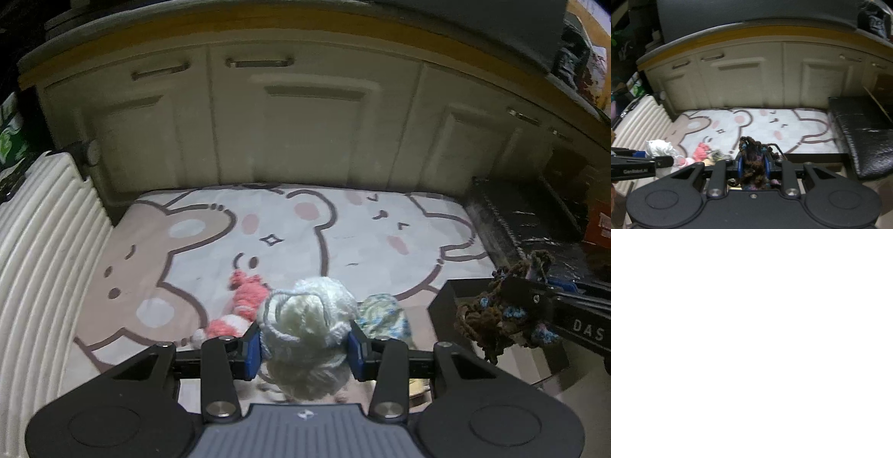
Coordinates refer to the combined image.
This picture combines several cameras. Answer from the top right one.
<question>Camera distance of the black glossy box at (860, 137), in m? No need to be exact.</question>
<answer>Depth: 0.30 m.</answer>
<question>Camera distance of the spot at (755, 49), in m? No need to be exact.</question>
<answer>Depth: 0.42 m.</answer>
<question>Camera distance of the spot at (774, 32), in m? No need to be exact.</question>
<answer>Depth: 0.34 m.</answer>
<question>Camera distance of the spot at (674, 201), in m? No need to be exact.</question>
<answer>Depth: 0.04 m.</answer>
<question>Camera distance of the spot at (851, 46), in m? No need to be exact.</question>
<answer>Depth: 0.32 m.</answer>
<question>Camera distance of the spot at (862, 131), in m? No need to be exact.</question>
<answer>Depth: 0.32 m.</answer>
